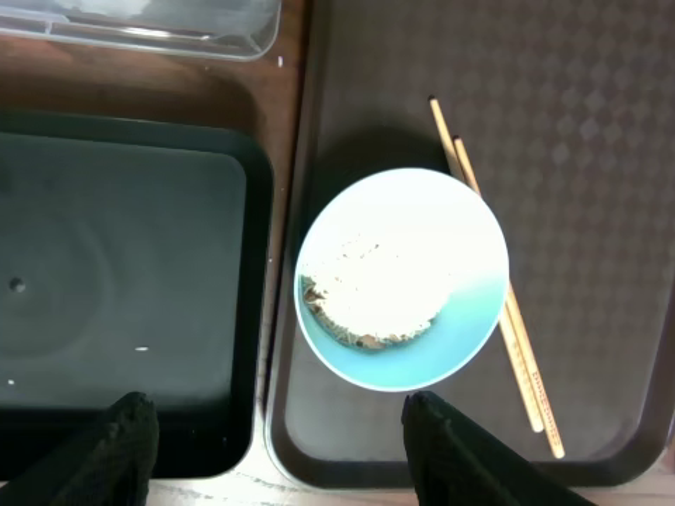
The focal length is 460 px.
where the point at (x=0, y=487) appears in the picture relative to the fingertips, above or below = Below
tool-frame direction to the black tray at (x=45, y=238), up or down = Down
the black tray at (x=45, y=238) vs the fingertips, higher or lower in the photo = Higher
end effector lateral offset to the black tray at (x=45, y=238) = Left by 0.127 m
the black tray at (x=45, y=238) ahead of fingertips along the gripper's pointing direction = 0.159 m
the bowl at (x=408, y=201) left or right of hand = Right
